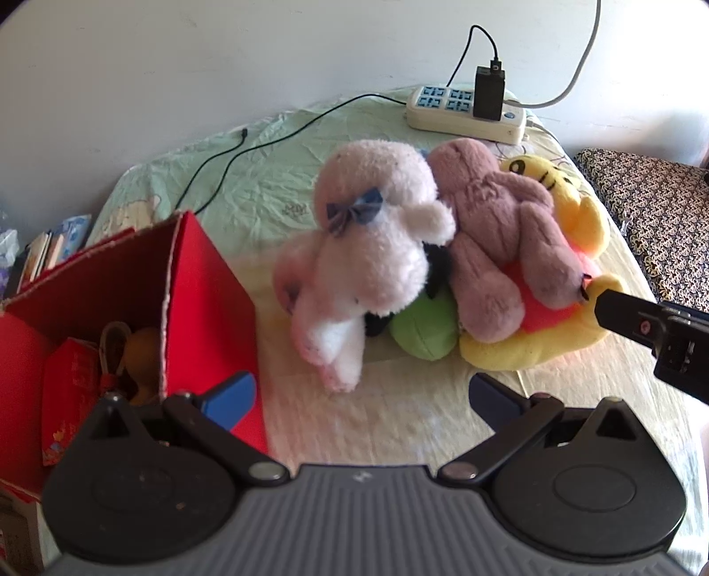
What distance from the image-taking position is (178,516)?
42 mm

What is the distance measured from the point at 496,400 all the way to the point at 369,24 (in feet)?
1.728

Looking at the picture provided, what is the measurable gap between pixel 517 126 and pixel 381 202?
0.318 m

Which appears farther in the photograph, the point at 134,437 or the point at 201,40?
the point at 201,40

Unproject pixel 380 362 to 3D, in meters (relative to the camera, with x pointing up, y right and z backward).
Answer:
(-0.053, 0.010, -0.259)

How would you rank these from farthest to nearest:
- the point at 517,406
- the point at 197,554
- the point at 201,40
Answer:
the point at 201,40
the point at 517,406
the point at 197,554

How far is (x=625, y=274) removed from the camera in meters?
0.270

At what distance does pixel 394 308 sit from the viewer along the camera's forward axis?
0.162 metres

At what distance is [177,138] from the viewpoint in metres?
0.483

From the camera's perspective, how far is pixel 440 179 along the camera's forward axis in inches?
8.34

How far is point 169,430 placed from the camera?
8.0 centimetres

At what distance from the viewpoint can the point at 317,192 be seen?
190 mm

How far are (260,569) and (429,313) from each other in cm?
19.2

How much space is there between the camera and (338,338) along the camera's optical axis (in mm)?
200

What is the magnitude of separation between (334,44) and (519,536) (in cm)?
56.7

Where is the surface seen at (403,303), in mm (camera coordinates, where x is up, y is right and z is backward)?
(-4, 18, -161)

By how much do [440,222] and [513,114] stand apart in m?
0.338

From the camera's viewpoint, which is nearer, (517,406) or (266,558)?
(266,558)

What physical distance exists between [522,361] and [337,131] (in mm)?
392

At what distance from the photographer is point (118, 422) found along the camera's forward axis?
2.79 inches

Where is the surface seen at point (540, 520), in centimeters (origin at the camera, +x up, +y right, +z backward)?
(-4.0, 3.0, -4.2)

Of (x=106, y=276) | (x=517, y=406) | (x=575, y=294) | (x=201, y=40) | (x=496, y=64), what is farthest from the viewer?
(x=201, y=40)

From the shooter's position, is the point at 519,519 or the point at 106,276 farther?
the point at 106,276
